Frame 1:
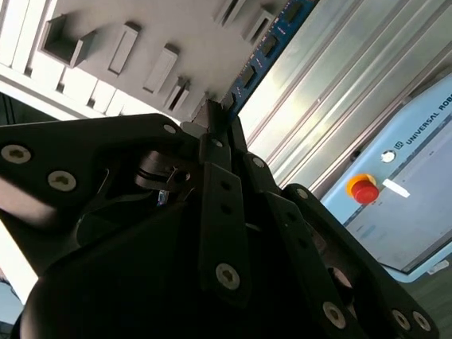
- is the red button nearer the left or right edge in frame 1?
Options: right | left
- right
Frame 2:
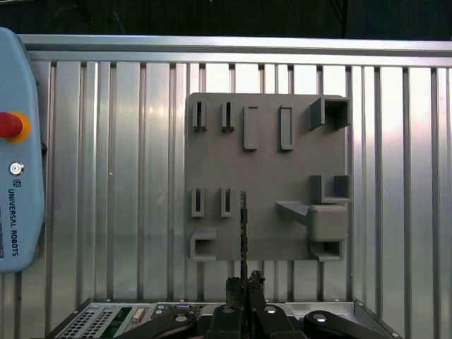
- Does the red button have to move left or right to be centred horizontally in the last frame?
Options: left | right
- right
